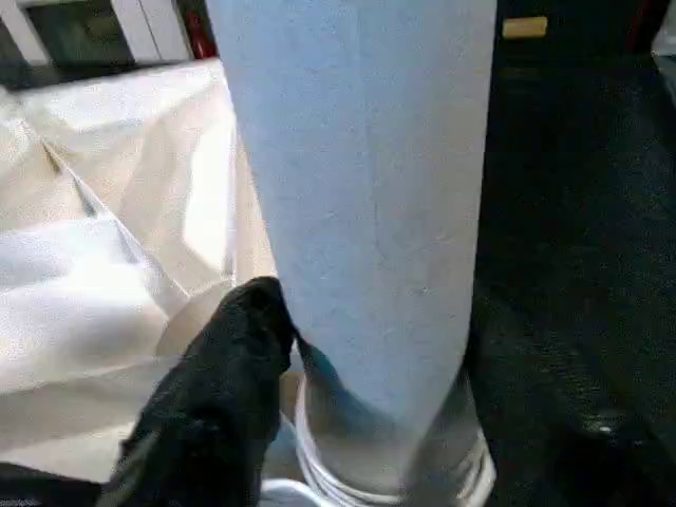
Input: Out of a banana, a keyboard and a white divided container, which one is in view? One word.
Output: container
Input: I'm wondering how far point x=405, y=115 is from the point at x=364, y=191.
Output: 1.1 centimeters
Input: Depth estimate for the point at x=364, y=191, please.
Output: 5.5 centimeters
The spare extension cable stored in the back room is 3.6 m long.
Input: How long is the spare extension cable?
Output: 3.6 m
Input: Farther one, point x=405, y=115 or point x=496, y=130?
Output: point x=496, y=130
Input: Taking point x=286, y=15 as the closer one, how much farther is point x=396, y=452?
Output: 4.1 centimeters
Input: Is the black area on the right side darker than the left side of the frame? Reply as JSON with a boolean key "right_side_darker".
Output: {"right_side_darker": true}
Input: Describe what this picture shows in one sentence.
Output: A tall pale column-like object stands upright between dark gripper fingers, with white open compartments on the left and a black area on the right.
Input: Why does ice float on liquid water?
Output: Ice is less dense than liquid water because its molecules spread out into an open crystal structure.
